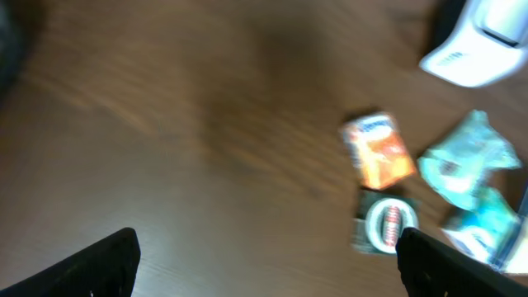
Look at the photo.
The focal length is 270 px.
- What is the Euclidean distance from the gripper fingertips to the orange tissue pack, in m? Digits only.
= 0.221
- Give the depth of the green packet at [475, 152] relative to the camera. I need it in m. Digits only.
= 0.305
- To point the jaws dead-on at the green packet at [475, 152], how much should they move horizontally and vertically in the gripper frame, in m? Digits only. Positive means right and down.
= (0.241, 0.065)
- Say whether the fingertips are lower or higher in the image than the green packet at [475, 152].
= lower
